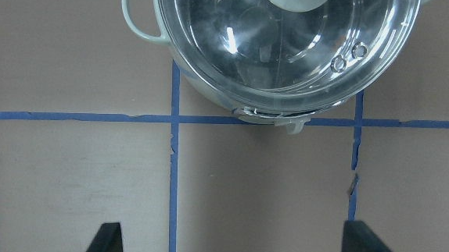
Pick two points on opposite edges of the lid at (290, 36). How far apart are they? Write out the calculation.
Actual size ≈ 21.3 cm
Edges: (170, 36), (407, 36)
Size in the image = 407 - 170 = 237 px
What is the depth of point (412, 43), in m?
0.470
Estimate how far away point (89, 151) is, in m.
0.482
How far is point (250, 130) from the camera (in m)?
0.480
